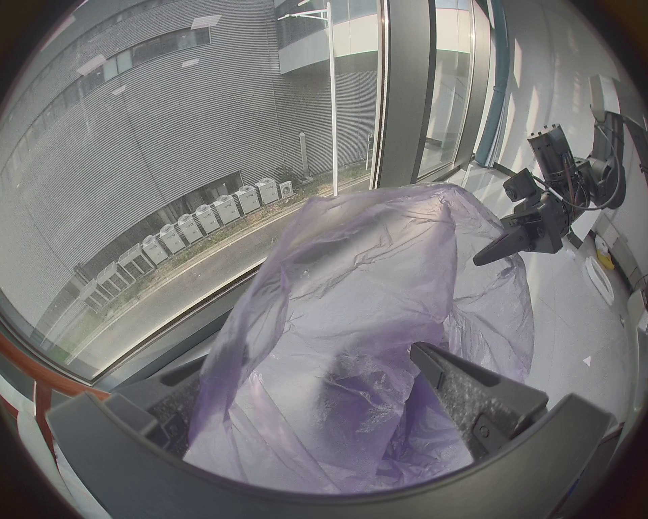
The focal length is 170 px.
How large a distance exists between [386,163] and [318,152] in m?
0.306

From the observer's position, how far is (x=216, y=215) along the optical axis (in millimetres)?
369

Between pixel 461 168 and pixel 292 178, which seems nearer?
pixel 292 178

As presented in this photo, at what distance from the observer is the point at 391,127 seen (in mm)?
507

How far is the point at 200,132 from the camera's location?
0.807ft

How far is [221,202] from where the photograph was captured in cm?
36.2

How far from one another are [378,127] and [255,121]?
1.477 ft

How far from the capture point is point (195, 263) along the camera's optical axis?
38.9 cm

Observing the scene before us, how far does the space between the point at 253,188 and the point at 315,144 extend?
210mm

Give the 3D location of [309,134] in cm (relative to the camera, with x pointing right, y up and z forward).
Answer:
(-3.9, 33.2, 40.5)

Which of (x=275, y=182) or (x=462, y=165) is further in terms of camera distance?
(x=462, y=165)

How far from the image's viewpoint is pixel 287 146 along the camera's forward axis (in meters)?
0.389

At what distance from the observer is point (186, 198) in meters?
0.300

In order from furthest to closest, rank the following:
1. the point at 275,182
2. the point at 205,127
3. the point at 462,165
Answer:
the point at 462,165 → the point at 275,182 → the point at 205,127

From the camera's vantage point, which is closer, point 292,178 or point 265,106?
point 265,106

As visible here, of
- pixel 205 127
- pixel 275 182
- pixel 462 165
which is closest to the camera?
pixel 205 127

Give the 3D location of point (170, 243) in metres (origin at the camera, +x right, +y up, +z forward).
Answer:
(-0.351, 0.039, 0.320)

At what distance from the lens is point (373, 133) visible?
0.541 metres

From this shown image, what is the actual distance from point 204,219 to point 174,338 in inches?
13.50

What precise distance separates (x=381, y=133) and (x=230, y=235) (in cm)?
61.8

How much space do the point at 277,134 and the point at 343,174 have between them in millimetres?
278

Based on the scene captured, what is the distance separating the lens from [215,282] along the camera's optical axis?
0.462m

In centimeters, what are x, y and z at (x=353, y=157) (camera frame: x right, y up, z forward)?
(10.2, 35.6, 55.5)
